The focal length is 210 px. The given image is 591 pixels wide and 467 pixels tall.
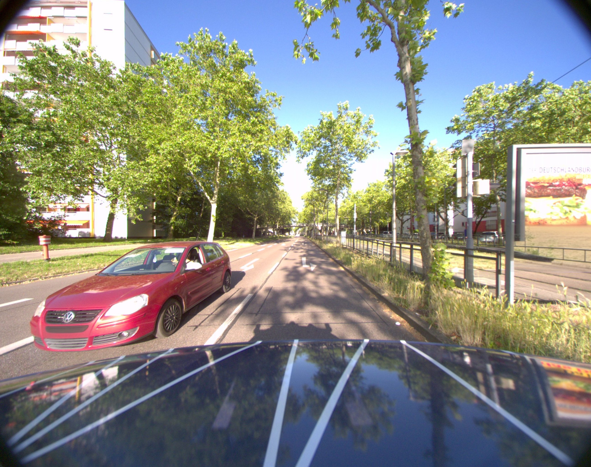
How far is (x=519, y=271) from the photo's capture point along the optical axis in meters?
3.19

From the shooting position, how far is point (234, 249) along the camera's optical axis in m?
23.5

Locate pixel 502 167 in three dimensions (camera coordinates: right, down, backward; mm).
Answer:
(17684, -5856, -17804)

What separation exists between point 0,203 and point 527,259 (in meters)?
24.8

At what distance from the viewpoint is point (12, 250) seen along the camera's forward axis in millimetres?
12814

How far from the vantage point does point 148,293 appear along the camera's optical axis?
3123 mm

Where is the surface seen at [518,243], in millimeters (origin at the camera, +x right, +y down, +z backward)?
(3417, 122, -3193)

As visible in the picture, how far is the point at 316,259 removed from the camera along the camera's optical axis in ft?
42.9

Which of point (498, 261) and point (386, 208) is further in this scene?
point (386, 208)

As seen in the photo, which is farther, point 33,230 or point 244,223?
point 244,223

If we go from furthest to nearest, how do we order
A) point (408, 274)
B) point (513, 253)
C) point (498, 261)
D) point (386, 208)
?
point (386, 208)
point (408, 274)
point (498, 261)
point (513, 253)

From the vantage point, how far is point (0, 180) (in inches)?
533

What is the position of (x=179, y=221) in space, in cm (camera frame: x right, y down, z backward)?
(-1960, -243, -3464)

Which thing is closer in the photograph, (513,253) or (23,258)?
(513,253)

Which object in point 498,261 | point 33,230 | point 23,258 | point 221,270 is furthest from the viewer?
point 33,230

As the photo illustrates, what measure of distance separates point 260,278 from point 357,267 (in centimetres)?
366

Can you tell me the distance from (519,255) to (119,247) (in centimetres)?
2396

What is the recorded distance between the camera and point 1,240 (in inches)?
519

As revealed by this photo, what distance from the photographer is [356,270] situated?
7.62m

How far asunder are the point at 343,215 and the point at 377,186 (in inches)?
964

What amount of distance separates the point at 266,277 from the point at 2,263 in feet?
43.1

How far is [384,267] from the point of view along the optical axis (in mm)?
7873

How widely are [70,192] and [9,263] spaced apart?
596 cm
